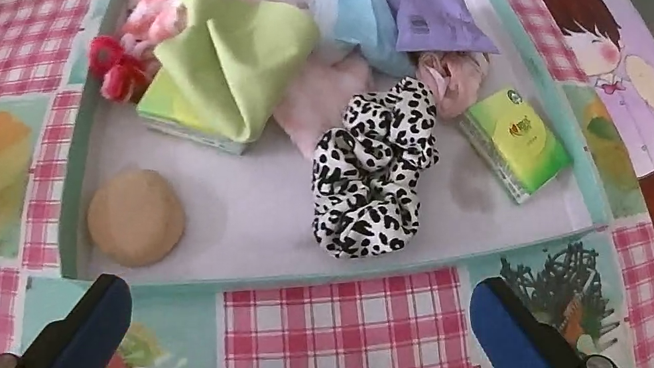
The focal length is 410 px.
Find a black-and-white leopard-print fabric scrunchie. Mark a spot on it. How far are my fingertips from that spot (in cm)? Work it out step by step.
Where the fingertips would meet: pixel (300, 271), depth ≈ 12.9 cm
Black-and-white leopard-print fabric scrunchie: pixel (369, 165), depth ≈ 19.0 cm
Forward = object depth − fingertip depth = 19.0 − 12.9 = 6.1 cm
Right of the fingertips ≈ 3.3 cm
Down from the fingertips ≈ -3.3 cm
Total distance = √(forward² + right² + down²) = √(6.1² + 3.3² + (-3.3)²) = 7.7 cm
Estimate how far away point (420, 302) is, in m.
0.186
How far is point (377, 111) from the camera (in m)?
0.186
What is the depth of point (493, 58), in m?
0.266
